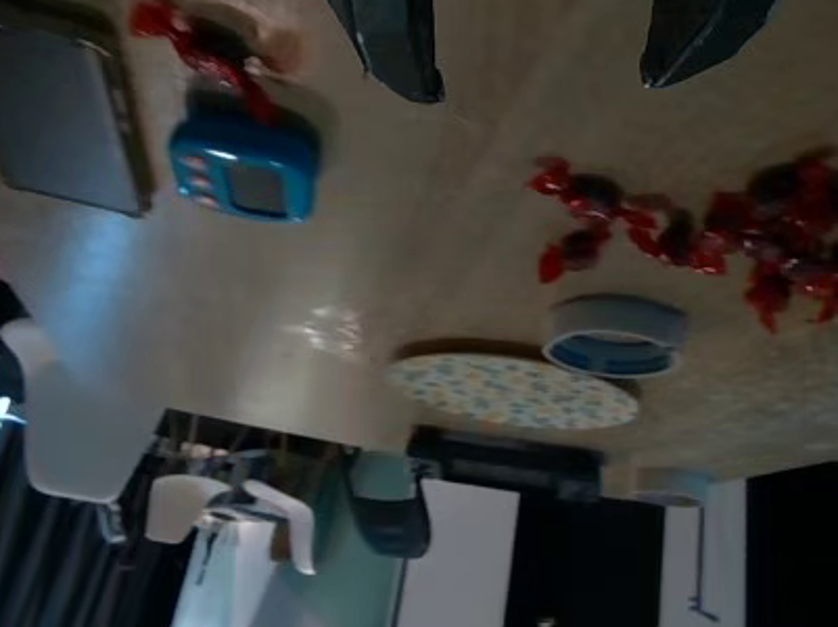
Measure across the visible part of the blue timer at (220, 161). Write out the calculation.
True size ≈ 5.6 cm
Endpoints: (170, 151), (313, 180)
Apparent size = √((313 - 170)² + (180 - 151)²) = 146 px
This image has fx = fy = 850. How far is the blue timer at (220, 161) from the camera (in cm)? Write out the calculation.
Distance from the camera = focal length × true size / apparent size = 850 × 5.6 / 146 = 32.6 cm
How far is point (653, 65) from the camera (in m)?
0.107
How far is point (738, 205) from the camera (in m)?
0.332
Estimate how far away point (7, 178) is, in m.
0.409
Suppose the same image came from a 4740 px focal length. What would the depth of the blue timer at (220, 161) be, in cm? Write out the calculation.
Distance from the camera = focal length × true size / apparent size = 4740 × 5.6 / 146 = 181.8 cm
